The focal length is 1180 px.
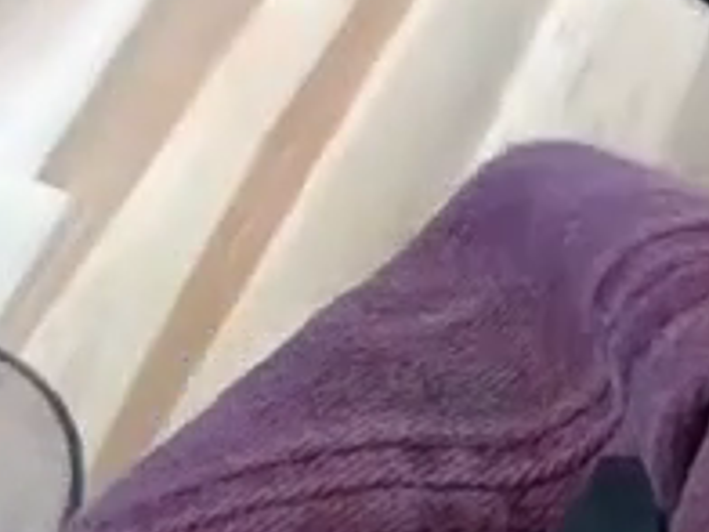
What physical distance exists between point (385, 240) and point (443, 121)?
53 mm

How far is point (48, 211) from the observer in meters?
0.378

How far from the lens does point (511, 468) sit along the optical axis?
0.104 meters

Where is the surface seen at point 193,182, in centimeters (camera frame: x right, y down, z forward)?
(-4.8, -2.6, 38.7)

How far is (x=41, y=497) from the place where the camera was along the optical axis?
332 mm

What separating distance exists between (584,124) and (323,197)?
0.097m

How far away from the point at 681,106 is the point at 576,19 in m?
0.052

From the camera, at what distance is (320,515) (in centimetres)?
11.0

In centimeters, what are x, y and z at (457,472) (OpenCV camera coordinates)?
(0.9, 1.9, 10.6)

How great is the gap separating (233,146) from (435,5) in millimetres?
96

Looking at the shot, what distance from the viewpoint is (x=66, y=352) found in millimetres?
355

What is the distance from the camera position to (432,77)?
416 millimetres

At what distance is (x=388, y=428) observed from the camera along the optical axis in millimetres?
111

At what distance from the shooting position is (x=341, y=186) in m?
0.390

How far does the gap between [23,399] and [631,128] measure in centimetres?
21.6

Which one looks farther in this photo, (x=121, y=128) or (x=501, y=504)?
(x=121, y=128)

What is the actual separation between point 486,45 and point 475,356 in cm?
32.8

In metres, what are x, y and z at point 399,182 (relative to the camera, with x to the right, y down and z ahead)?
(0.016, -0.027, 0.393)

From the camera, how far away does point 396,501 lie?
108 millimetres
